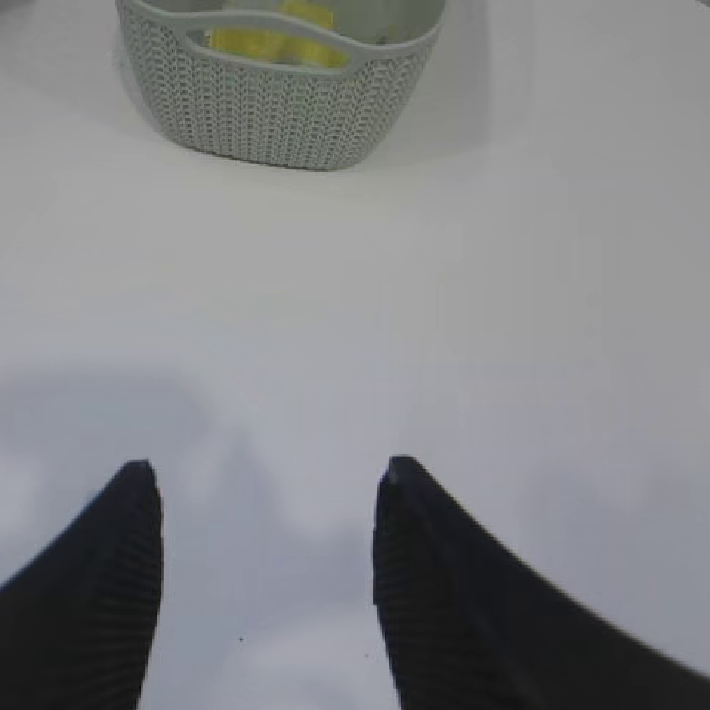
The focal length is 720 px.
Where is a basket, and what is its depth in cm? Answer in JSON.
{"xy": [221, 104], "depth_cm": 34.5}
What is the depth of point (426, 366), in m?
0.335
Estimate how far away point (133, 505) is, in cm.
9.8
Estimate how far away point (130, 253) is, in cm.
35.3
